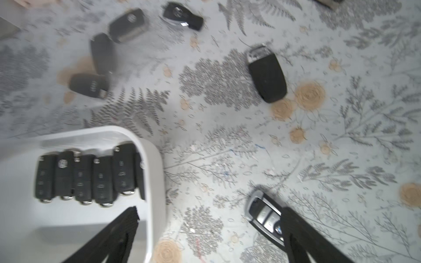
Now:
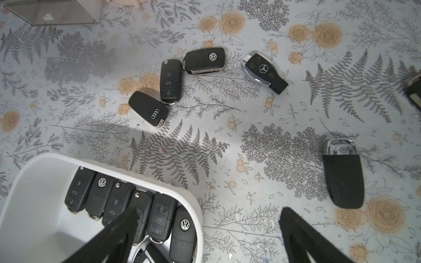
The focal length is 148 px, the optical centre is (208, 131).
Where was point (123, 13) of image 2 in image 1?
[43, 12]
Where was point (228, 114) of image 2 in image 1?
[162, 65]
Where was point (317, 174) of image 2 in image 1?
[249, 85]
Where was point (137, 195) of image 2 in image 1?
[97, 162]
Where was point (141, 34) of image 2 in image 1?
[65, 25]
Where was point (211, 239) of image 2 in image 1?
[176, 176]
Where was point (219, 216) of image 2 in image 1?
[177, 154]
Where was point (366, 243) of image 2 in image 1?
[301, 124]
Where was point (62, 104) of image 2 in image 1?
[10, 116]
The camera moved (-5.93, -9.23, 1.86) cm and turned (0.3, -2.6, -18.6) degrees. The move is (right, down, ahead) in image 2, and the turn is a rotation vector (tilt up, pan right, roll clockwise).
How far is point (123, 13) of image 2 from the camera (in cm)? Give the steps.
Match in image 1: (43, 12)
Lens distortion: small, but non-square pixels can throw off triangulation
Estimated depth: about 28.5 cm
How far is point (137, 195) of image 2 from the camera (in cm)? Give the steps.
Match in image 1: (97, 162)
Lens distortion: small
With the camera's turn undone = (97, 162) rotated by (-0.3, 2.6, 18.6) degrees = (103, 127)
Disparity in y = 127 - 195 = -68 px
Pixels from centre = 127 - 131 = -4 px
Depth = (focal length * move down - pixels from centre * move ahead) / disparity = (148 * (-9.23) - (-4) * 1.86) / (-68) = (-1366.04 - (-7.44)) / (-68) = -1358.6 / (-68) = 20.0 cm
